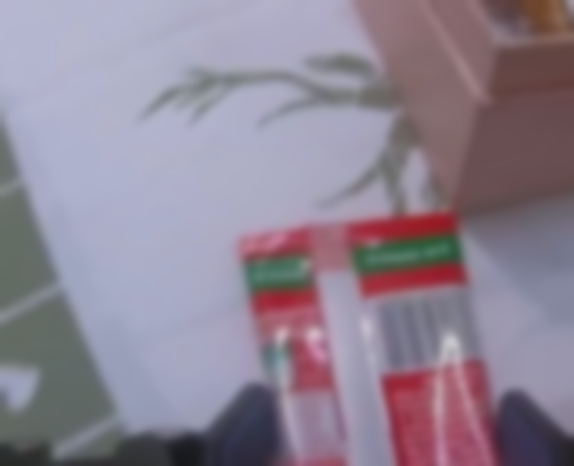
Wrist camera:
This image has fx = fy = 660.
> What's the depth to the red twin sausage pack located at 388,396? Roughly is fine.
~16 cm
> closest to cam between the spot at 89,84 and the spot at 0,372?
the spot at 0,372
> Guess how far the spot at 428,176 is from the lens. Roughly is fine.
~21 cm
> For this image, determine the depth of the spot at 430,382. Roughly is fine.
~16 cm
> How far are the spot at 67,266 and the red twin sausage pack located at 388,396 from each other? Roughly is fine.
~11 cm
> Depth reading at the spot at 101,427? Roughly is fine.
~17 cm
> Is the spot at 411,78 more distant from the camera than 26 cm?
nope
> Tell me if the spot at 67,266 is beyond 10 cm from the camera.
yep
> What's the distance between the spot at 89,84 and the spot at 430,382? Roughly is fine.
~17 cm
